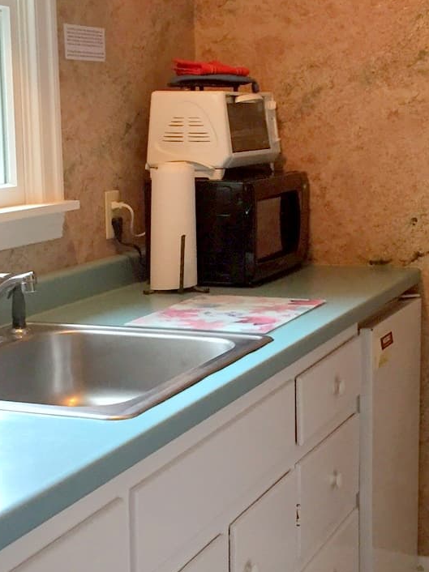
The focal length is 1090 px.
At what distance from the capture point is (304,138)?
310cm

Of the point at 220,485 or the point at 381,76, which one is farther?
the point at 381,76

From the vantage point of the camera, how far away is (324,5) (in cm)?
302

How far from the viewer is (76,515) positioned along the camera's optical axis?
1372mm

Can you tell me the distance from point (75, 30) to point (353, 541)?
137cm

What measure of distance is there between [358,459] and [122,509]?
46.8 inches

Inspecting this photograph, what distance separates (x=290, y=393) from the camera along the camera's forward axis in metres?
2.11

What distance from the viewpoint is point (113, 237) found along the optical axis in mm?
2789

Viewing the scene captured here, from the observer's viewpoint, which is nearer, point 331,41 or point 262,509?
point 262,509

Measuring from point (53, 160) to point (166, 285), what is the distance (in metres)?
0.41

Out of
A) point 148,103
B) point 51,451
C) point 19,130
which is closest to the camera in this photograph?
point 51,451

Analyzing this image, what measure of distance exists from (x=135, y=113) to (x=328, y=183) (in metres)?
0.59

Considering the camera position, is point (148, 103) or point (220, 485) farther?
point (148, 103)

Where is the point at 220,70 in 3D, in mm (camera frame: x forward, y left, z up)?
(2856, -15, 560)

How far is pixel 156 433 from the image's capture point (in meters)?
1.52

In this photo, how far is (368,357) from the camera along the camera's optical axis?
2.53m

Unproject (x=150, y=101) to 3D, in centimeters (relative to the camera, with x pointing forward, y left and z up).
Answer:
(292, 17, 49)

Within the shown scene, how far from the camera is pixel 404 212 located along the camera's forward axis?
3.01 metres

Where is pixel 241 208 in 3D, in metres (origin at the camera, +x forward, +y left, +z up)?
(2.66, -0.07, 0.19)

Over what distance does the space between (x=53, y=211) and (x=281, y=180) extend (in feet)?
2.16

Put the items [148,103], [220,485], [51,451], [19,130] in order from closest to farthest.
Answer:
[51,451] < [220,485] < [19,130] < [148,103]

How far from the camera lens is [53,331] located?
7.22ft

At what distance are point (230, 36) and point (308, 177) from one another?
47 cm
